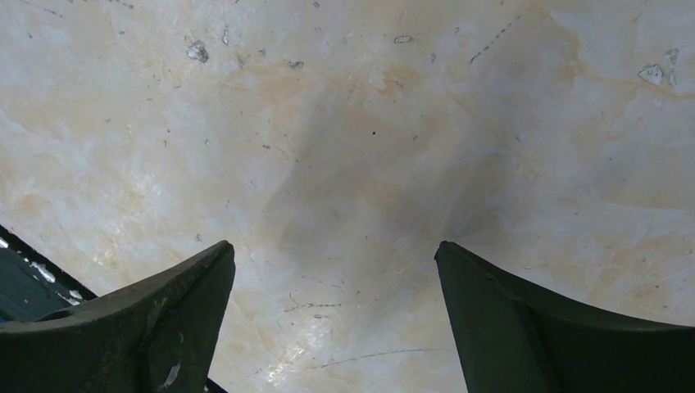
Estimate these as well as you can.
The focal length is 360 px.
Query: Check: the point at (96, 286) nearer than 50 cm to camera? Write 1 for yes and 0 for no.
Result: 1
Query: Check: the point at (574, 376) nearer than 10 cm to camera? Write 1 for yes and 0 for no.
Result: 1
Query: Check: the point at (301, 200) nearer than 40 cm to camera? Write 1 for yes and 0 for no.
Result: 1
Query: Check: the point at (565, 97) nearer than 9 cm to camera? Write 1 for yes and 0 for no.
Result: 0
